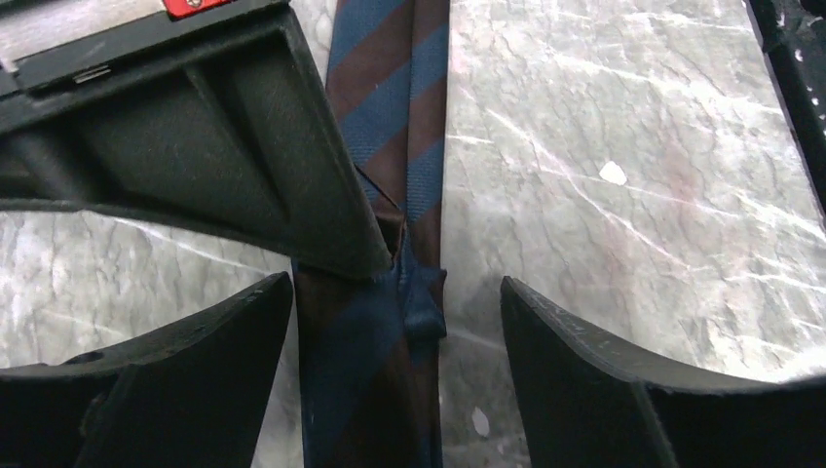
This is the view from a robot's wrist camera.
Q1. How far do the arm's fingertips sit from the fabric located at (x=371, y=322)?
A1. 16 mm

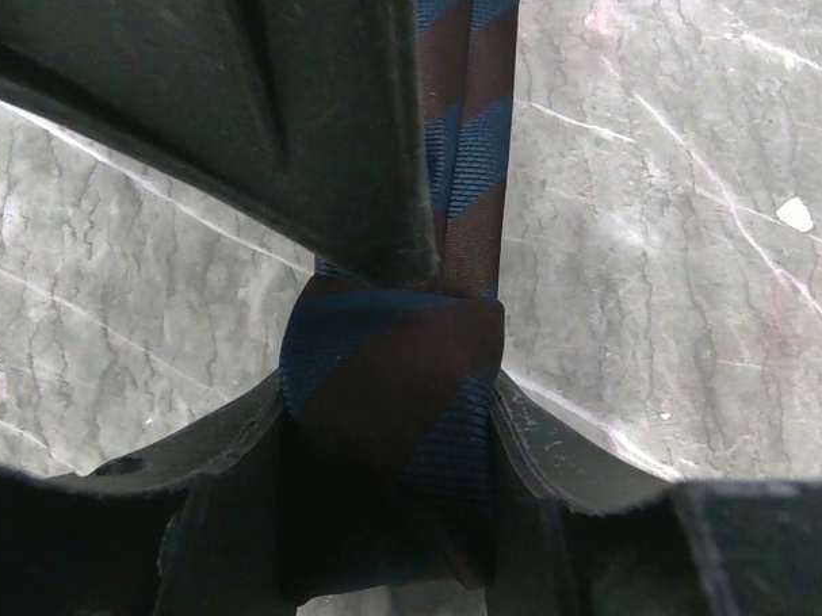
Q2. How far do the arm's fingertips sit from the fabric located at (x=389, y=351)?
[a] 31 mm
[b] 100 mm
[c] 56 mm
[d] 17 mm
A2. a

